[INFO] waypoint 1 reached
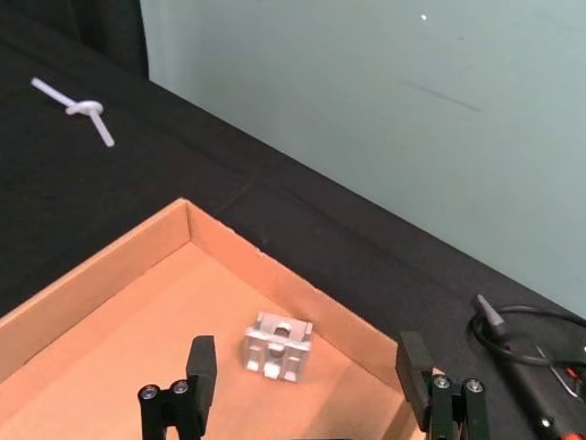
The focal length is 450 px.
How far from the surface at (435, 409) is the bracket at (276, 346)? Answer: Straight-line distance, the bracket at (276, 346) to the surface at (435, 409): 12.0 cm.
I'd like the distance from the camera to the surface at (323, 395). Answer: From where the picture was taken, the surface at (323, 395) is about 26.5 cm away.
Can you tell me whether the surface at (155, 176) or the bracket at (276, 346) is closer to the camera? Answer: In the depth comparison of the surface at (155, 176) and the bracket at (276, 346), the closer one is the bracket at (276, 346).
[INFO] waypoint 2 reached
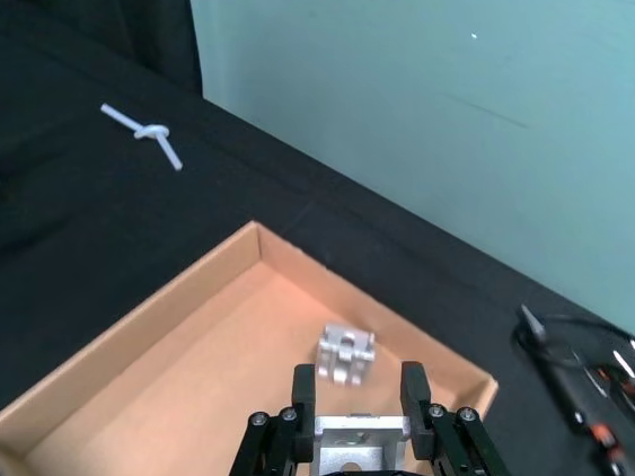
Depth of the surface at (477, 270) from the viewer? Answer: The z-distance from the camera to the surface at (477, 270) is 37.1 cm.
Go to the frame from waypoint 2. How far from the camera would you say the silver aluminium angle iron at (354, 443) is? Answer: The silver aluminium angle iron at (354, 443) is at a depth of 15.4 cm.
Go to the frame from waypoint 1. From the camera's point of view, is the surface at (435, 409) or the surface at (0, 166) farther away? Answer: Comparing how far the surface at (0, 166) and the surface at (435, 409) are from the camera, the farther is the surface at (0, 166).
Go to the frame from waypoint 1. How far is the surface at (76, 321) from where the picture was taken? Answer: Relative to the camera, the surface at (76, 321) sits at a depth of 27.2 cm.
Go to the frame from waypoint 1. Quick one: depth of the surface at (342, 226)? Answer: The distance from the camera to the surface at (342, 226) is 35.9 cm.
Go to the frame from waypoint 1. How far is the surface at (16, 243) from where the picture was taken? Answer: The surface at (16, 243) sits 31.2 cm from the camera.
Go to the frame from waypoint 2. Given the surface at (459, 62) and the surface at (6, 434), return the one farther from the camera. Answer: Of the surface at (459, 62) and the surface at (6, 434), the camera is farther from the surface at (459, 62).
